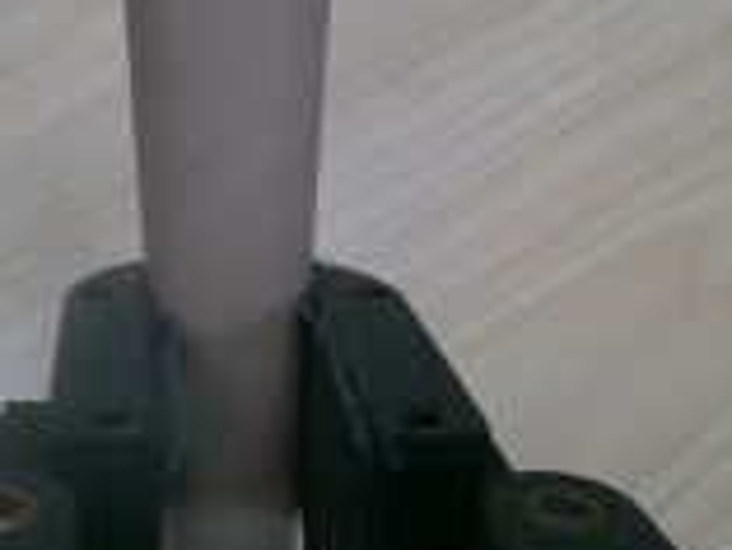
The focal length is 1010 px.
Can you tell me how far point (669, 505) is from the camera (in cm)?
20.1

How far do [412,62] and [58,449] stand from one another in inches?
6.30

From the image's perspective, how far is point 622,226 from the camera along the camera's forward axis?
0.219 metres

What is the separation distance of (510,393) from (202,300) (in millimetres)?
118

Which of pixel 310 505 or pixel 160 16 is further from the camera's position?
pixel 310 505

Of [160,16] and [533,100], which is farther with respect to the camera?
[533,100]

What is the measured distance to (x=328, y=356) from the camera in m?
0.091

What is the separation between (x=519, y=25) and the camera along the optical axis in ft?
0.754

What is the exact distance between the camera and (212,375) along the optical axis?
0.094m

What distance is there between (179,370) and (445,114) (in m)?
0.134

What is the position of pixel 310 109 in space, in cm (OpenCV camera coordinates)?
(-0.5, -1.4, 8.4)

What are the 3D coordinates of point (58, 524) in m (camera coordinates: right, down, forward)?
(-0.021, 0.017, 0.067)

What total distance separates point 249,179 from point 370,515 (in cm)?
2.9

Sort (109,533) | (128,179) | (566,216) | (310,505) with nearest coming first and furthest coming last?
(109,533) → (310,505) → (128,179) → (566,216)

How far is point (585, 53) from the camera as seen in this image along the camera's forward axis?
0.232 metres

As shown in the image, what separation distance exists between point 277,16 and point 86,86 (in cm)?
12.8

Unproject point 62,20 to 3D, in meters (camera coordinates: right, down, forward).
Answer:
(-0.061, -0.052, 0.198)

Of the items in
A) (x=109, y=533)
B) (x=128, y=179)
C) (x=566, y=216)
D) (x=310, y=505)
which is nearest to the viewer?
(x=109, y=533)

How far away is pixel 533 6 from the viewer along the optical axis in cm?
23.3

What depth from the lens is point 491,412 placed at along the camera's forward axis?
19.7 cm

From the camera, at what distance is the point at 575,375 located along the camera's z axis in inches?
8.06

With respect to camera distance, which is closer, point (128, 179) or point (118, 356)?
point (118, 356)
